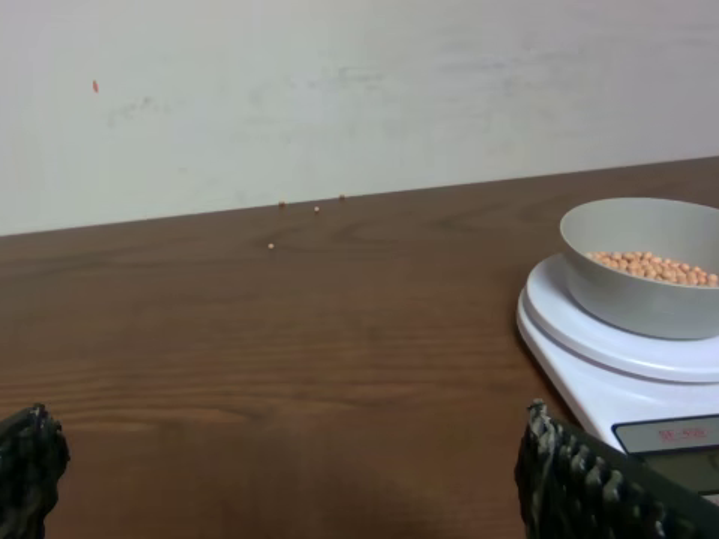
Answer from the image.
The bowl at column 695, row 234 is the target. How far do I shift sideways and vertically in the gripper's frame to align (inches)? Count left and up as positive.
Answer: [-10.8, -2.0]
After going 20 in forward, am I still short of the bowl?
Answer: no
